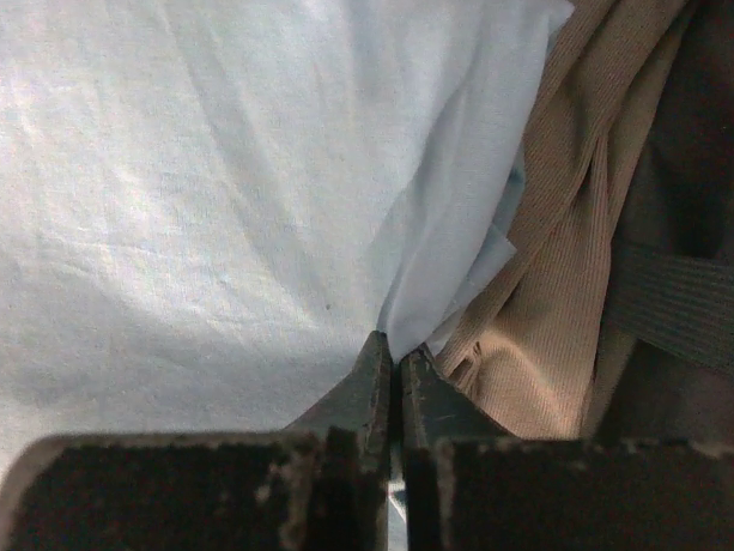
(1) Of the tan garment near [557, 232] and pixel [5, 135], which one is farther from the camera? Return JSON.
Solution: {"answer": "pixel [5, 135]"}
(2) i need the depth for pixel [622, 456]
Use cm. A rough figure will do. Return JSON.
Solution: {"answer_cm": 3}
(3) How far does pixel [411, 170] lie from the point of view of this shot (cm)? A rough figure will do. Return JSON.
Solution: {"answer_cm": 14}
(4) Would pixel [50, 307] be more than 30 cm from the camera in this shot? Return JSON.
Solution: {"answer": false}
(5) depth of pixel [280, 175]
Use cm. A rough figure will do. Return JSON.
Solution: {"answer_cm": 15}
